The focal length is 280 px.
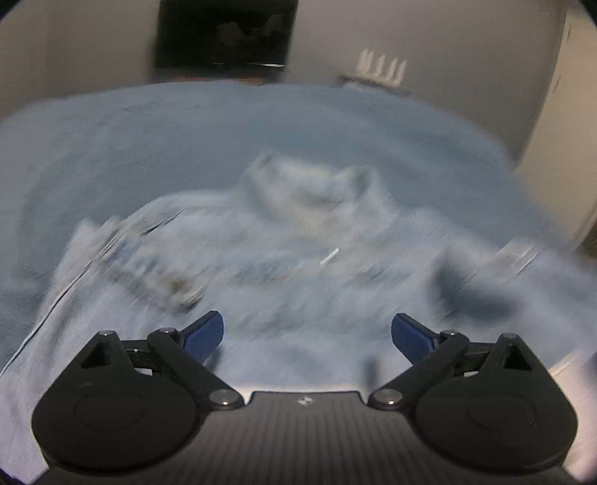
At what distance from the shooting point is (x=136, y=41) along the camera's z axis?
43.36 inches

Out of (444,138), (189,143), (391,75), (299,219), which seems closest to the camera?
(299,219)

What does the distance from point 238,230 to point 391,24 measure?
1.773 m

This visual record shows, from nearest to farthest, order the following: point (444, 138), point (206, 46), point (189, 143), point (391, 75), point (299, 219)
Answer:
point (299, 219) < point (189, 143) < point (444, 138) < point (206, 46) < point (391, 75)

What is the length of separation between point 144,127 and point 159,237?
0.334 meters

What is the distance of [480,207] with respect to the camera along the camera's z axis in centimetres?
45.7

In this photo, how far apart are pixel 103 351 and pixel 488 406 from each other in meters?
0.119

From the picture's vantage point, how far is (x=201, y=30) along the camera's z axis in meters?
1.086

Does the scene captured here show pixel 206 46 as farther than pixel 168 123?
Yes

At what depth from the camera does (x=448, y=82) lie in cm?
146.7

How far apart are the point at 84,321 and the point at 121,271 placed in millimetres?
47

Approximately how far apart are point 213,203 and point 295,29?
1.569 metres

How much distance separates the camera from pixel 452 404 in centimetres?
5.3

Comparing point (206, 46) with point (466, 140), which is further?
point (206, 46)

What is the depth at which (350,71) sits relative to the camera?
1450mm

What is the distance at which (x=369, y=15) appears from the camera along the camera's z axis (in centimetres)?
119.3

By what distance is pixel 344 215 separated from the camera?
0.342 metres

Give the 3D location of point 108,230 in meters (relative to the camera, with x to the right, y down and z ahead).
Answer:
(-0.154, -0.016, 0.180)

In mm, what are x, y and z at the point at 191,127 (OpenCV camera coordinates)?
(-209, -231, 457)

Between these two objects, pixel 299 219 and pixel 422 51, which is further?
pixel 422 51

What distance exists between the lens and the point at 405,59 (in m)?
1.381

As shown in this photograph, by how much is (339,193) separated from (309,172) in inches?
2.12

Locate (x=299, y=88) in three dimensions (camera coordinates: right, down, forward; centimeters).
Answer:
(-1.0, -49.4, 74.6)
